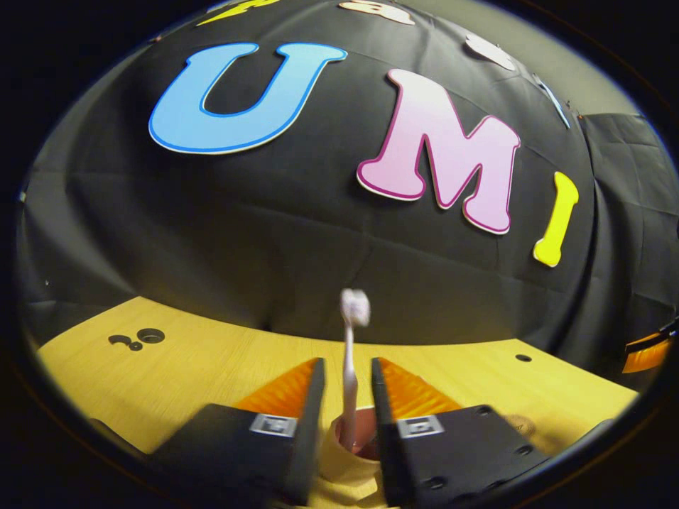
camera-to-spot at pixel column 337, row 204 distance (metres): 0.326
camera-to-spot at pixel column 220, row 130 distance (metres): 0.259
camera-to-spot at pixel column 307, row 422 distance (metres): 0.062
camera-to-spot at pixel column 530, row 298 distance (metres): 0.457
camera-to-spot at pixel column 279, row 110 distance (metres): 0.268
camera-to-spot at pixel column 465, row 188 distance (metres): 0.345
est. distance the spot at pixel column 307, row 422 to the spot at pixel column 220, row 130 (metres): 0.382
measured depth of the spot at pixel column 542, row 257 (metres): 0.420
